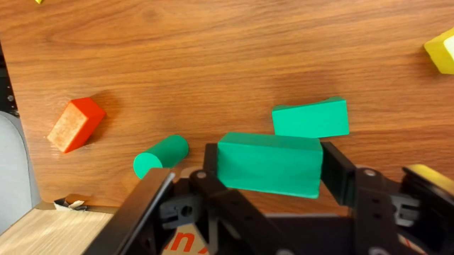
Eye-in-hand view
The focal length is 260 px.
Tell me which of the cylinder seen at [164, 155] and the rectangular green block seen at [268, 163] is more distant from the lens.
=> Of the cylinder seen at [164, 155] and the rectangular green block seen at [268, 163], the more distant from the viewpoint is the cylinder.
